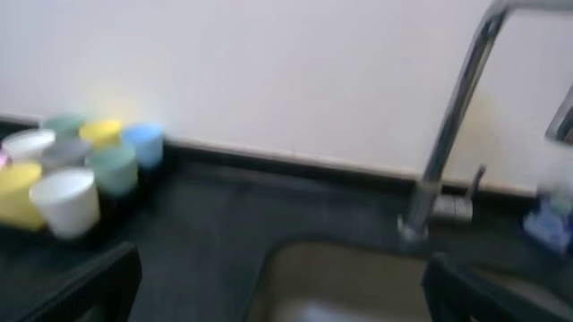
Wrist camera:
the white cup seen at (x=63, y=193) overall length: 3.9 inches
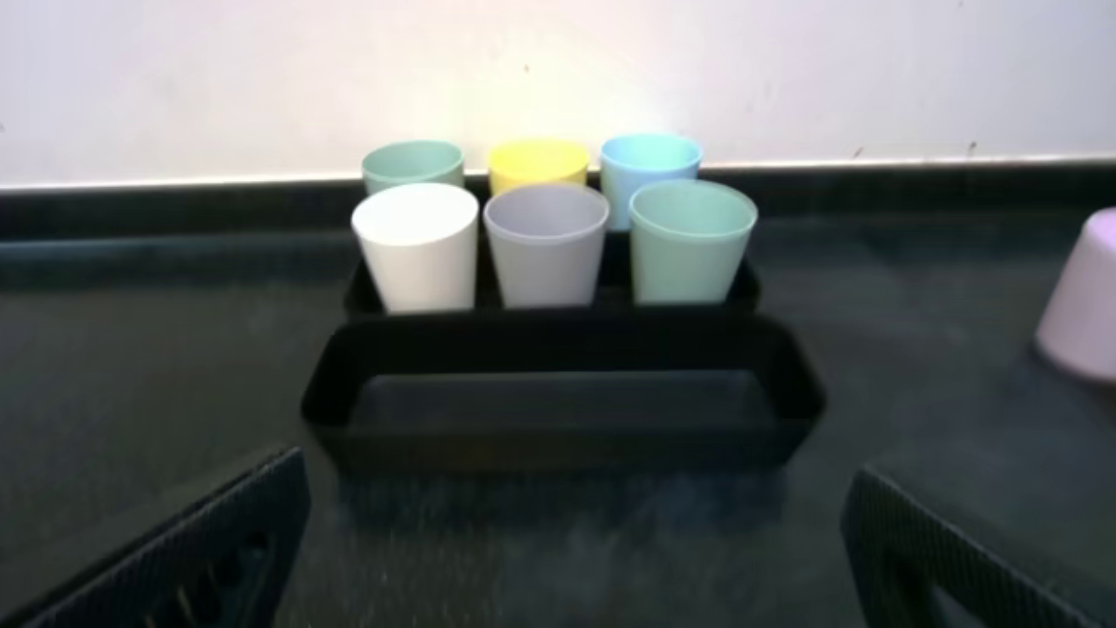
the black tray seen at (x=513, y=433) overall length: 10.3 inches
